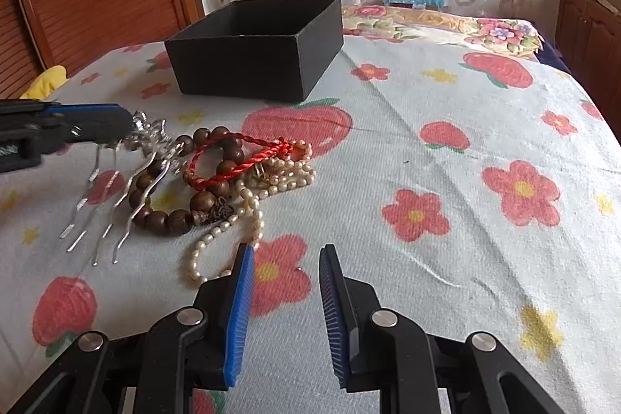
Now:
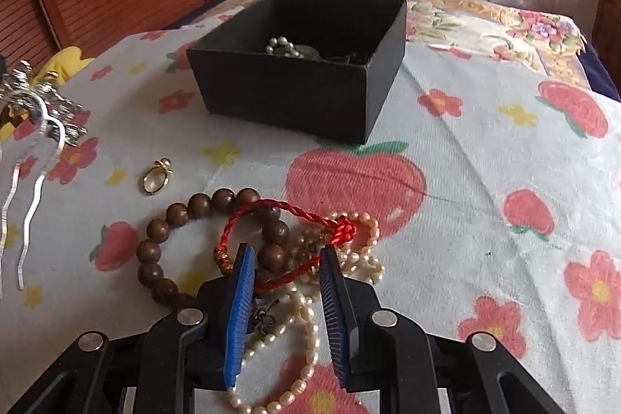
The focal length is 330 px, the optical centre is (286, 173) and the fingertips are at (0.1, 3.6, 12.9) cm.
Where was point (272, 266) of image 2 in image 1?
[228, 174]
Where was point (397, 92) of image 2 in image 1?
[334, 69]
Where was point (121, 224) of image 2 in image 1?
[109, 172]
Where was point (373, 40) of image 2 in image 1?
[307, 21]
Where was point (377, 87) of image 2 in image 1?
[311, 58]
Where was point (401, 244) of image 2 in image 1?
[330, 159]
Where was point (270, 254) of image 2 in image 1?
[226, 166]
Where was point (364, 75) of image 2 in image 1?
[295, 41]
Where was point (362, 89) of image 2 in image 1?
[295, 53]
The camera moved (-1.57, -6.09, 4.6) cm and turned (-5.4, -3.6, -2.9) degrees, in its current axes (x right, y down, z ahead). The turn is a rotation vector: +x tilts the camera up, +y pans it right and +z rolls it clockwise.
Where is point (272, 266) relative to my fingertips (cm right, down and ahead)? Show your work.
In image 1: (228, 174)
Lens distortion: small
Corrected for the turn = (228, 174) rotated by (5.4, 3.6, 2.9) degrees = (250, 141)
Shift in y = 141 − 266 = -125 px
Pixels from centre = 141 − 173 = -32 px
Depth = (focal length × move down − pixels from centre × move ahead) / shift = (330 × (-6.09) − (-32) × 4.6) / (-125) = (-2009.7 − (-147.2)) / (-125) = -1862.5 / (-125) = 14.9 cm
Right of the camera = (x − centre x) × depth / focal length = (272 − 286) × 14.9 / 330 = -0.6 cm
Down from the camera = (y − centre y) × depth / focal length = (266 − 173) × 14.9 / 330 = 4.2 cm
From the fingertips = (right, down, depth) − fingertips = (-0.6, 4.2, 14.9) − (0.1, 3.6, 12.9) = (-0.7, 0.6, 2.0) cm
Between the fingers? no
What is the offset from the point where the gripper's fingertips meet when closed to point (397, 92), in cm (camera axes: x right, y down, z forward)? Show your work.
In image 1: (334, 69)
Lens distortion: small
Corrected for the turn = (334, 69) rotated by (5.4, 3.6, 2.9) degrees = (364, 35)
Shift in y = 35 − 92 = -57 px
Pixels from centre = 35 − 173 = -138 px
Depth = (focal length × move down − pixels from centre × move ahead) / shift = (330 × (-6.09) − (-138) × 4.6) / (-57) = (-2009.7 − (-634.8)) / (-57) = -1374.9 / (-57) = 24.1 cm
Right of the camera ≈ 8.6 cm
Down from the camera ≈ -6.3 cm
From the fingertips = (right, down, depth) − fingertips = (8.6, -6.3, 24.1) − (0.1, 3.6, 12.9) = (8.5, -9.9, 11.2) cm
Between the fingers? no
